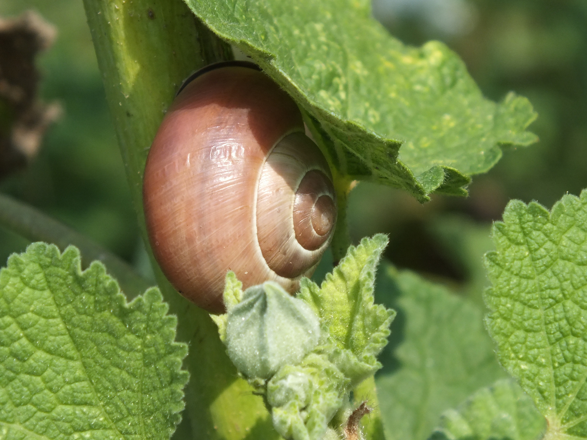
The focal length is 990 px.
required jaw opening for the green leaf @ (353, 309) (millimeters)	7
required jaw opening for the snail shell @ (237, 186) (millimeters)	21
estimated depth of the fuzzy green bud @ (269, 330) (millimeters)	71
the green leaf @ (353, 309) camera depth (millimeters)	76
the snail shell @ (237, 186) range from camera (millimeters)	86
